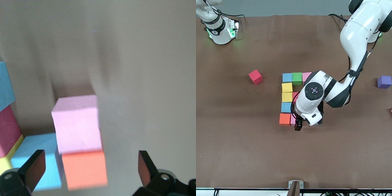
how far away is the pink cube seen at 77,122 from the camera in this shot
[A] 19.1 centimetres
[B] 41.3 centimetres
A

how far away is the spot at 10,84 from the camera in this shot
[A] 36.8 centimetres
[B] 24.1 centimetres
B

how far away is the spot at 74,112 from the camera in this shot
[A] 31.9 centimetres
[B] 18.7 centimetres
[C] 54.3 centimetres
B

how far away is the spot at 42,137 from the camera in this shot
[A] 26.6 centimetres
[B] 5.9 centimetres
[C] 12.5 centimetres
[D] 56.7 centimetres
A

how far away is the spot at 51,107 from the camera in this shot
[A] 25.8 centimetres
[B] 12.7 centimetres
A

